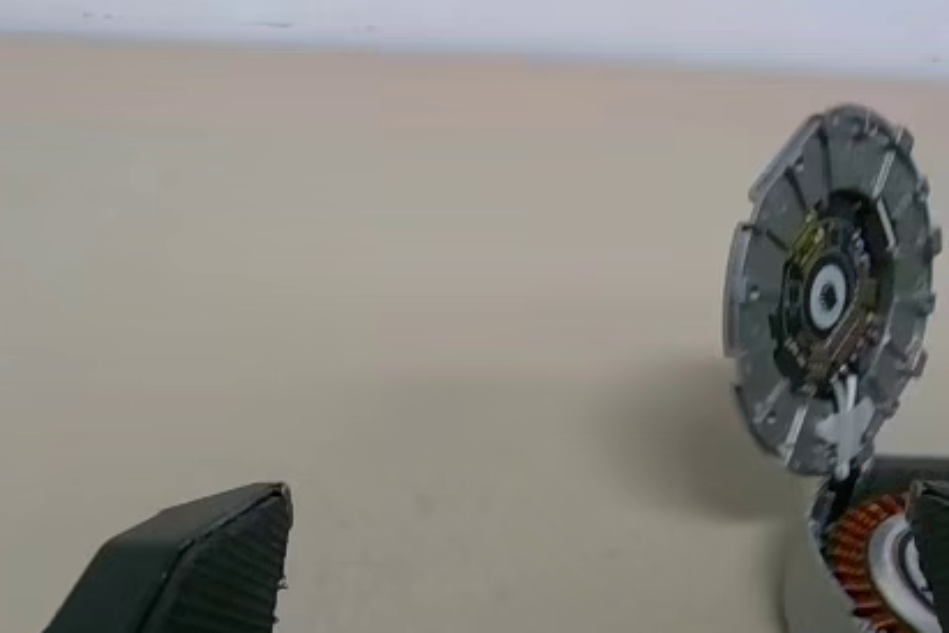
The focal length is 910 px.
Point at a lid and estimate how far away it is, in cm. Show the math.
Position in the image: (832, 299)
Endpoints: (810, 471), (850, 106)
Apparent size = sqrt((850 - 810)**2 + (471 - 106)**2) = 367 px
Actual size ~ 8.9 cm
Distance from the camera = focal length * actual size / apparent size = 910 * 8.9 / 367 = 22.1 cm
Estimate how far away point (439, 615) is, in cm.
21.9
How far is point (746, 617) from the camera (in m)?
0.229
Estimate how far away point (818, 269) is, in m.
0.228
